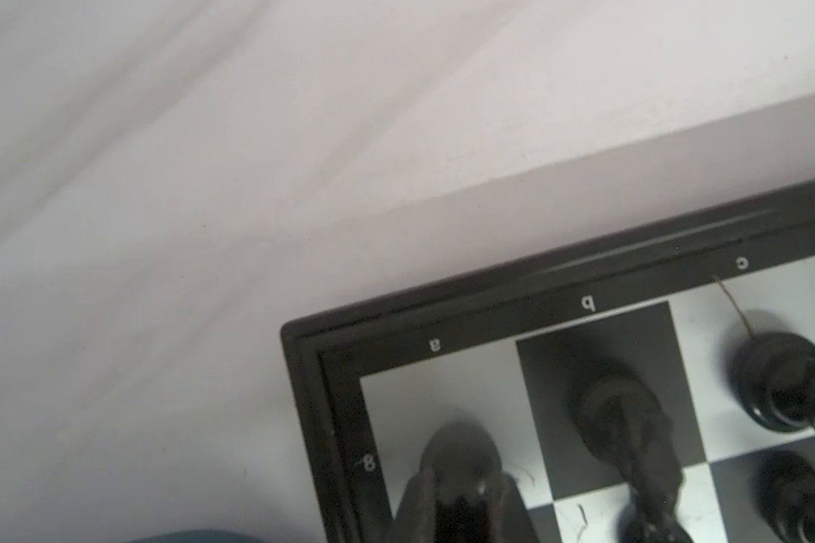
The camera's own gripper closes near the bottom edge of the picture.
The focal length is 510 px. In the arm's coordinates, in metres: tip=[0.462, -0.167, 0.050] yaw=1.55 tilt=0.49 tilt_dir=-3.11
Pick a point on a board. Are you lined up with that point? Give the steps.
Board: at (649, 279)
Going straight down, the gripper lands at: (458, 510)
Gap right in the image ≈ 0.042 m
Gap up in the image ≈ 0.039 m
Image right, in the arm's axes = (cos(yaw), sin(yaw)) = (cos(1.55), sin(1.55)) = (0.021, 1.000)
Image up, in the arm's axes = (-sin(yaw), cos(yaw)) = (-1.000, 0.021)
Move = gap right · image right + gap up · image up = 0.042 · (0.021, 1.000) + 0.039 · (-1.000, 0.021) = (-0.038, 0.043) m
Goal = tip + move = (0.462, -0.167) + (-0.038, 0.043) = (0.424, -0.124) m
Distance to move = √((-0.038)² + 0.043²) = 0.057 m
Lined up (within 0.02 m)? 0.057 ≥ 0.02, so no
